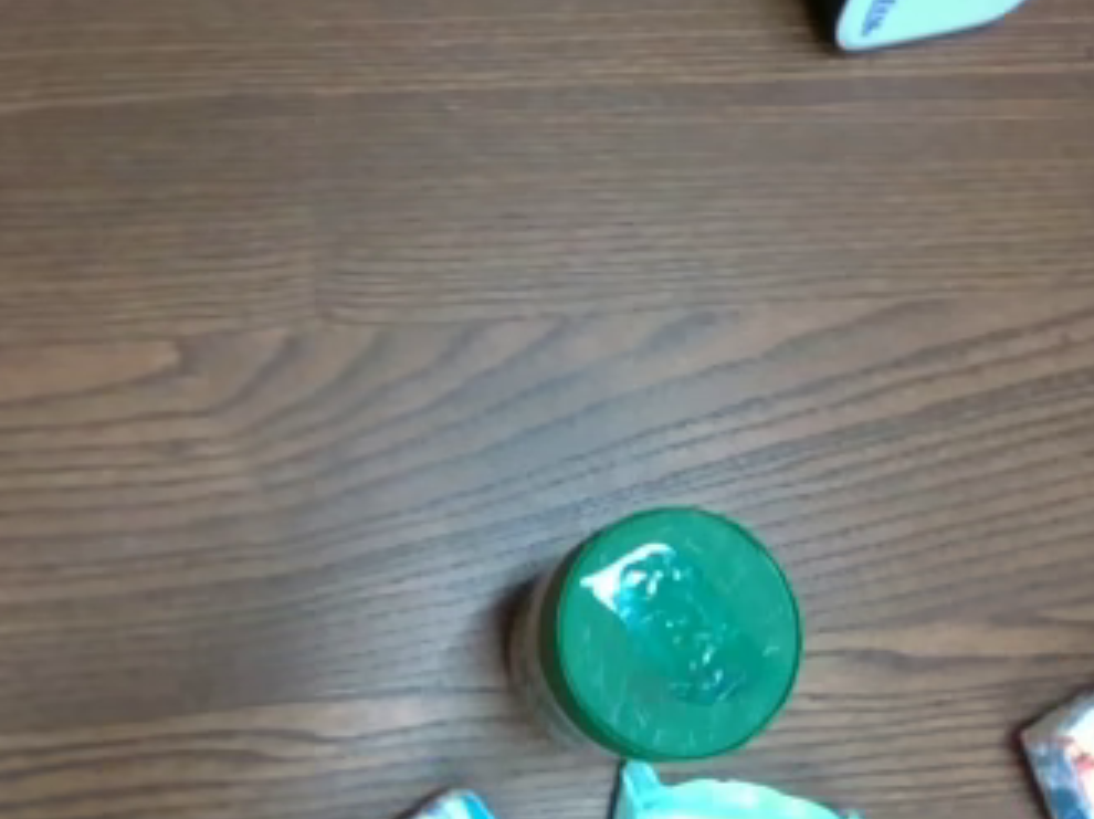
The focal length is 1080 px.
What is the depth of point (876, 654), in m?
0.369
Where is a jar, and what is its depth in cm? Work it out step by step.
Position in the image: (654, 631)
Endpoints: (576, 547), (750, 738)
Span in the image = sqrt((750 - 576)**2 + (738 - 547)**2) = 258 px
Real span ~ 6.5 cm
Depth = focal length * real span / span in the image = 1080 * 6.5 / 258 = 27.2 cm
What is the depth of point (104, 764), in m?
0.326
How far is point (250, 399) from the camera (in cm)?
35.5
